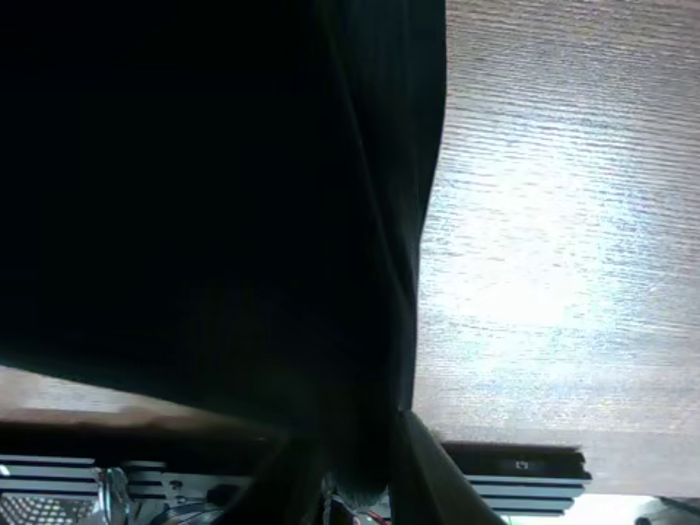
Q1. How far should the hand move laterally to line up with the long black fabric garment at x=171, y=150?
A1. left: 7.4cm

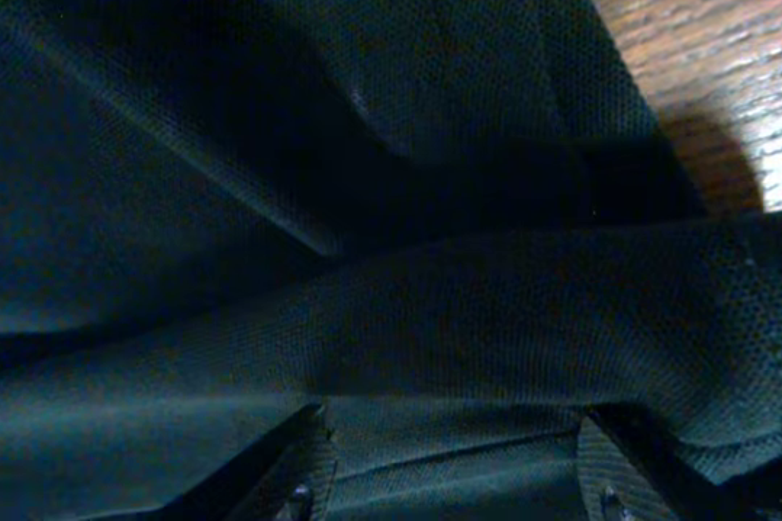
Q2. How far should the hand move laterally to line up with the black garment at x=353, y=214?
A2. left: 1.9cm

